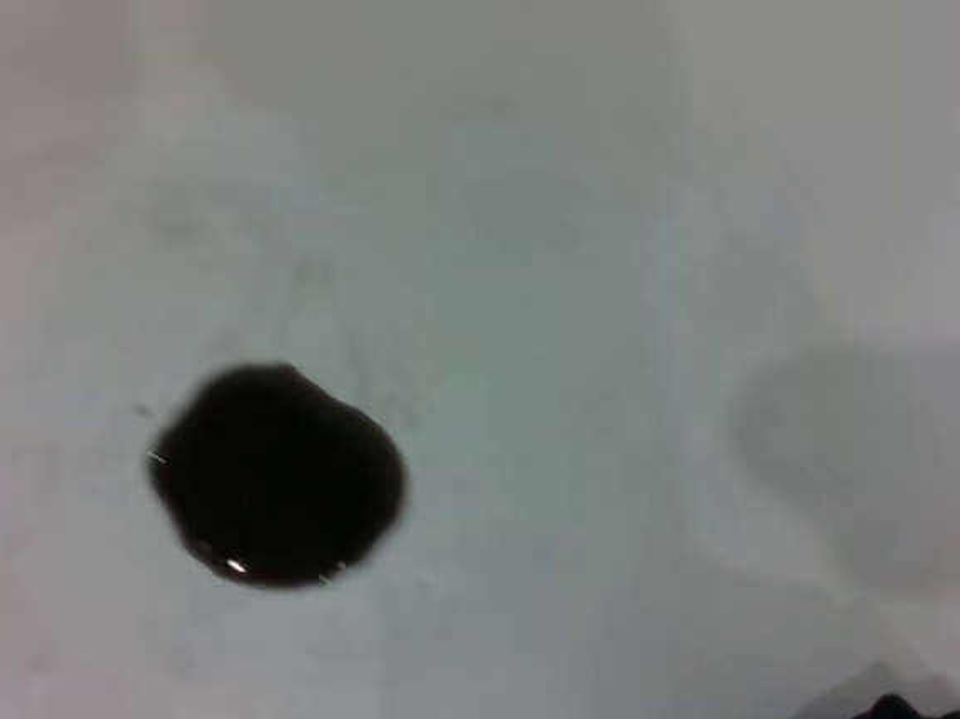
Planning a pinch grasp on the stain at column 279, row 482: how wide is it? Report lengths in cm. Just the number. 4.7
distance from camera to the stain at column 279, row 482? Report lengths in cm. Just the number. 20.1
